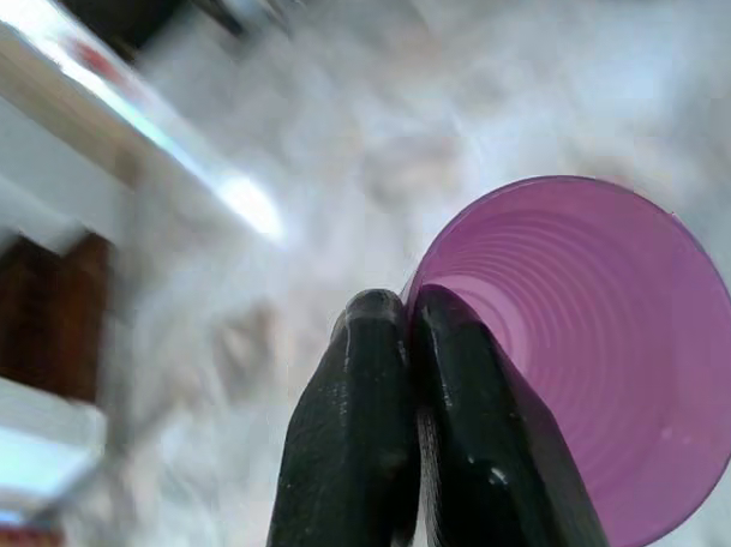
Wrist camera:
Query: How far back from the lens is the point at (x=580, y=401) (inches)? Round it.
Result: Approximately 5 in.
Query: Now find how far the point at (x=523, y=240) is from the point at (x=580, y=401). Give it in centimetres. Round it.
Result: Roughly 5 cm in a straight line.
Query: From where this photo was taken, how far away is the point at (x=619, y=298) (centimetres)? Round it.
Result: The camera is 14 cm from the point at (x=619, y=298).
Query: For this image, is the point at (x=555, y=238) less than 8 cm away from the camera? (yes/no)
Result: No.
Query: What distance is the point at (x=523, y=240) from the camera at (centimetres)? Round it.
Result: I'd estimate 14 cm.
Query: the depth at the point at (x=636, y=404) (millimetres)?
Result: The depth is 130 mm.
